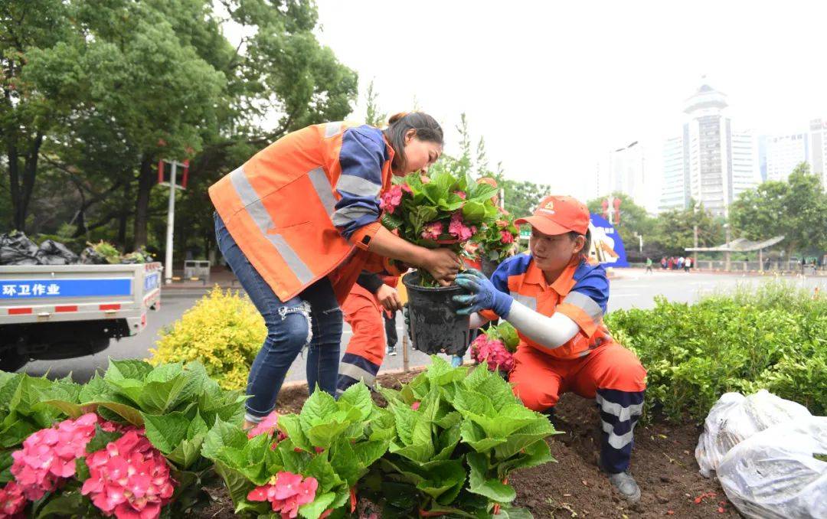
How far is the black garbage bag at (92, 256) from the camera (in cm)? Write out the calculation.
Edge pixels: (80, 261), (108, 262)
Real span ≈ 30.3 cm
Span in pixels = √((108 - 80)² + (262 - 261)²) = 28 px
Focal length ≈ 500 px
Depth = focal length · real span / span in pixels = 500 · 30.3 / 28 = 541.1 cm
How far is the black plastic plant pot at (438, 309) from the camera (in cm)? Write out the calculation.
Edge pixels: (417, 271), (418, 350)
Real span ≈ 32.4 cm
Span in pixels = √((418 - 417)² + (350 - 271)²) = 79 px
Depth = focal length · real span / span in pixels = 500 · 32.4 / 79 = 205.1 cm
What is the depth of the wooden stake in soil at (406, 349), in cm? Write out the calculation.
Edge pixels: (405, 332), (406, 372)
Real span ≈ 31.2 cm
Span in pixels = √((406 - 405)² + (372 - 332)²) = 40 px
Depth = focal length · real span / span in pixels = 500 · 31.2 / 40 = 390.0 cm
